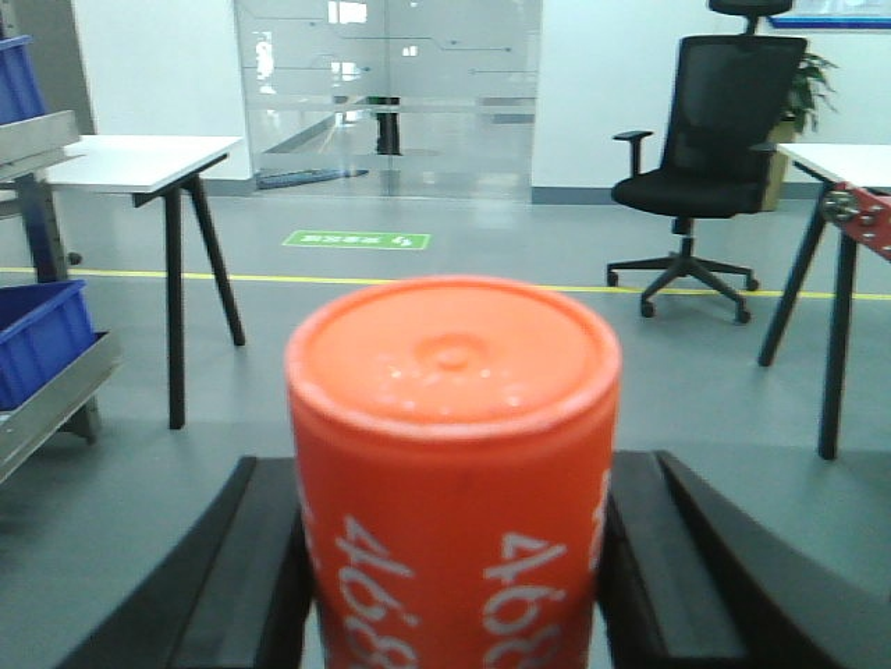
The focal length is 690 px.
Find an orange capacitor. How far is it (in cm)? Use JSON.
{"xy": [451, 417], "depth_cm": 7.4}
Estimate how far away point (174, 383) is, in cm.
197.1
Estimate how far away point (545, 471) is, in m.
0.075
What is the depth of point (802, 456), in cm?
185.4
